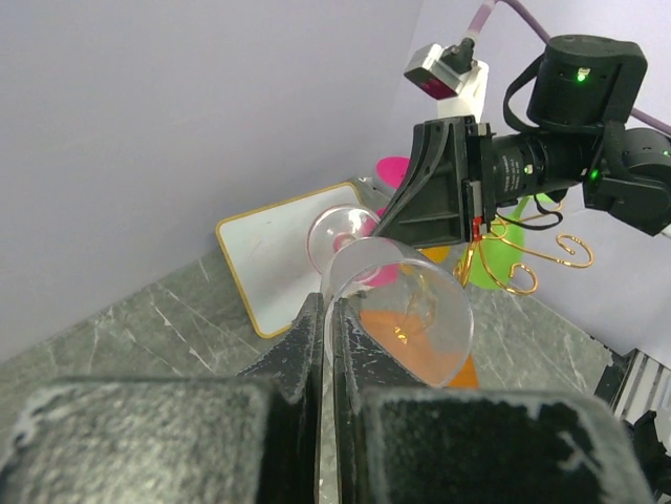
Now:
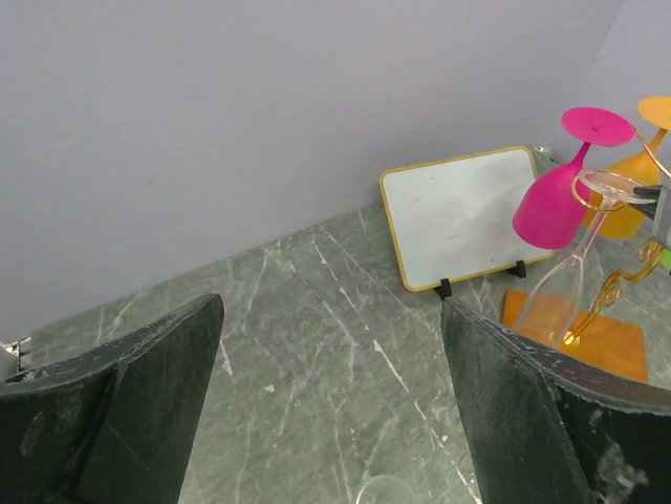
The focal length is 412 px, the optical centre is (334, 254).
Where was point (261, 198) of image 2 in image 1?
[80, 267]
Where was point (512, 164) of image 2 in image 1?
[340, 199]
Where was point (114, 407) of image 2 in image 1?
on the gripper
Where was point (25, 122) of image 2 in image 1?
out of view
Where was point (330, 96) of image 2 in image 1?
[148, 150]
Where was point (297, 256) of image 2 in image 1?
[135, 323]
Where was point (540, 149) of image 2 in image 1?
[363, 179]
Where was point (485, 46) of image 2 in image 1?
[301, 94]
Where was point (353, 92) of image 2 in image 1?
[174, 145]
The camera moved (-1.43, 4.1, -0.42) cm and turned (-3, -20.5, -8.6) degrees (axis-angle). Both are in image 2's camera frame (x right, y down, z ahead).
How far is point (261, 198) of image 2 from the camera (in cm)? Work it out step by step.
Same point in image 1: (80, 267)
Lens distortion: small
Corrected for the turn = (80, 267) rotated by (3, 20.5, 8.6) degrees = (254, 222)
Shift in y = 222 - 198 = 24 px
Pixels from centre = 222 - 254 = -32 px
Depth = (focal length · move down - pixels from centre · move ahead) / shift = (412 · 4.1 - (-32) · (-0.42)) / 24 = (1689.2 - 13.44) / 24 = 1675.76 / 24 = 69.8 cm
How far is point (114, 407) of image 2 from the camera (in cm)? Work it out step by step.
Same point in image 1: it moves with the camera, so can't triangulate
Depth by eye ≈ 8.0 cm
